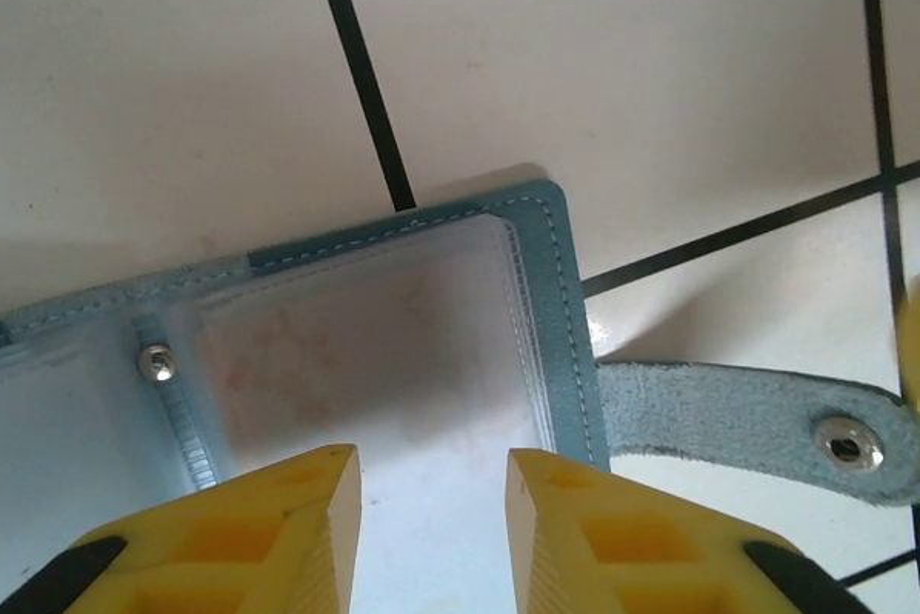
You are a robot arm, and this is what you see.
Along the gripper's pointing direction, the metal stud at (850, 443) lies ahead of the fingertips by 1.1 centimeters.
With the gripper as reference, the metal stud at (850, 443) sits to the right.
